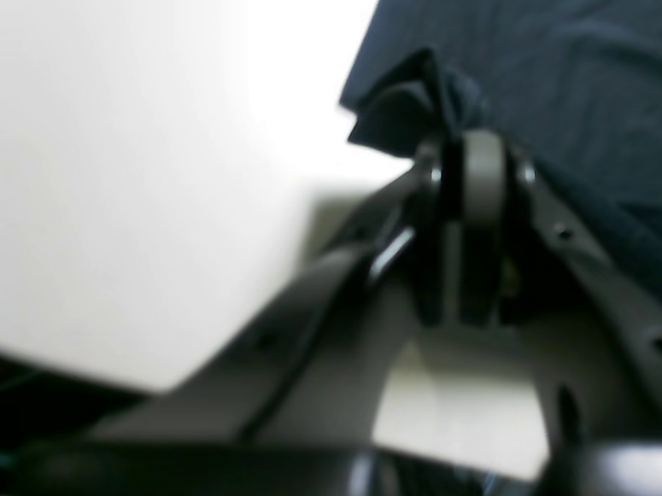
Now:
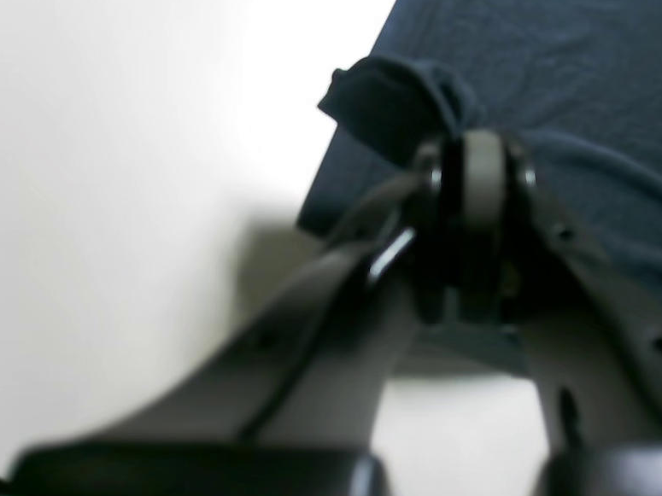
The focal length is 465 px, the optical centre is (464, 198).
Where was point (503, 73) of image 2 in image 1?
out of view
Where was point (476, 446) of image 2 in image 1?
hidden
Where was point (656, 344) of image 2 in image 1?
on the gripper
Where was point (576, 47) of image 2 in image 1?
out of view
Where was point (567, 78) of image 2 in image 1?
out of view
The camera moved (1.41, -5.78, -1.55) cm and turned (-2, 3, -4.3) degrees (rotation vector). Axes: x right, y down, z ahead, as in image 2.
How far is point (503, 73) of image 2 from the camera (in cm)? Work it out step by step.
Same point in image 1: out of view, so can't triangulate
Estimated depth ≈ 25.2 cm
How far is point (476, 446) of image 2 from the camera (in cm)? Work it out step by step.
Same point in image 1: hidden, so can't triangulate
Estimated depth ≈ 20.4 cm
